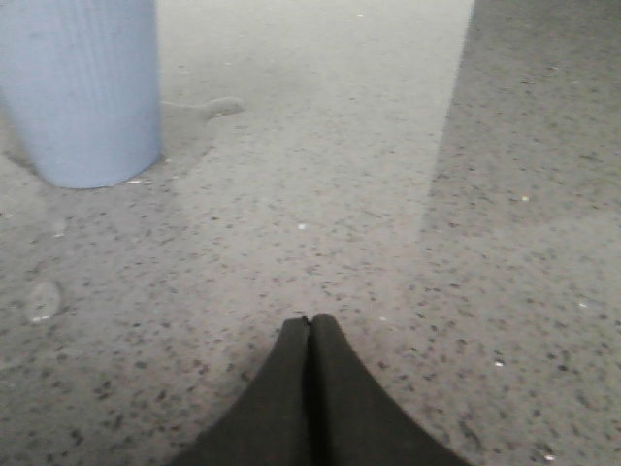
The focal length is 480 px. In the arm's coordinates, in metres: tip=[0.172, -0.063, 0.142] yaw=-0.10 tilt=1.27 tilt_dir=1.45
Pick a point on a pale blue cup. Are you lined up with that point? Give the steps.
Pale blue cup: at (82, 87)
Going straight down, the gripper lands at: (311, 430)
Error right in the picture ≈ -0.088 m
Error up in the picture ≈ 0.100 m
Picture right, in the arm's axes = (cos(yaw), sin(yaw)) = (cos(-0.10), sin(-0.10)) = (0.995, -0.100)
Picture up, in the arm's axes = (-sin(yaw), cos(yaw)) = (0.100, 0.995)
Move = error right × picture right + error up × picture up = -0.088 × (0.995, -0.100) + 0.100 × (0.100, 0.995) = (-0.078, 0.108) m
Target = tip + move = (0.172, -0.063) + (-0.078, 0.108) = (0.094, 0.045) m
Distance to move = √((-0.078)² + 0.108²) = 0.133 m
Lined up (within 0.02 m)? 0.133 ≥ 0.02, so no
